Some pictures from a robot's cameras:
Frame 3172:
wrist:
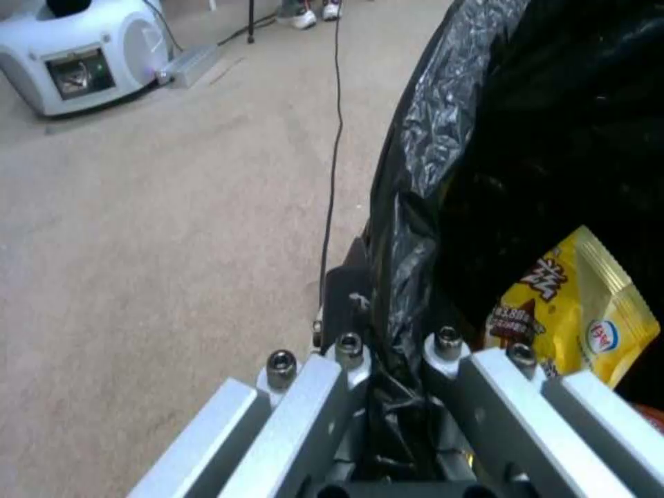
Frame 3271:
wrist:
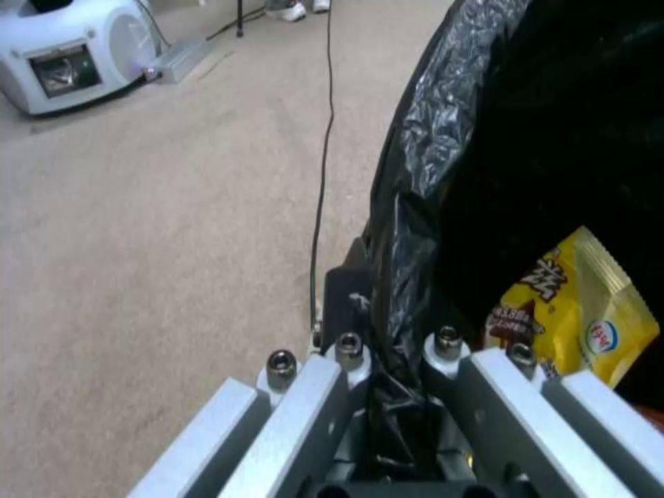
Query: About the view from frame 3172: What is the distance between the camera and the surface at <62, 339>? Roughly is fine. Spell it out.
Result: Fifty-four centimetres
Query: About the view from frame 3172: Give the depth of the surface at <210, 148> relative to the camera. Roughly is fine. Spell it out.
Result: Eighty-eight centimetres
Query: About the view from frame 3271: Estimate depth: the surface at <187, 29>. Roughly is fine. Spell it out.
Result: One hundred fifty-one centimetres
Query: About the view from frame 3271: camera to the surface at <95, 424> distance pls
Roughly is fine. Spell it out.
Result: Forty-three centimetres
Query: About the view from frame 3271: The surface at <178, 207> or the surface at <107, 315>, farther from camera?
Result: The surface at <178, 207>
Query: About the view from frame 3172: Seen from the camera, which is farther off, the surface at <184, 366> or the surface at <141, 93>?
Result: The surface at <141, 93>
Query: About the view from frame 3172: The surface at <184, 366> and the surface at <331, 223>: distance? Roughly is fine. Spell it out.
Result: Thirty-one centimetres
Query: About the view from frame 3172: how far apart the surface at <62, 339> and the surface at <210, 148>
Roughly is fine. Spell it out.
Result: Forty-eight centimetres
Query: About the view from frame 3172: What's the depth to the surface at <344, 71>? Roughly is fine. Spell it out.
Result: One hundred eleven centimetres
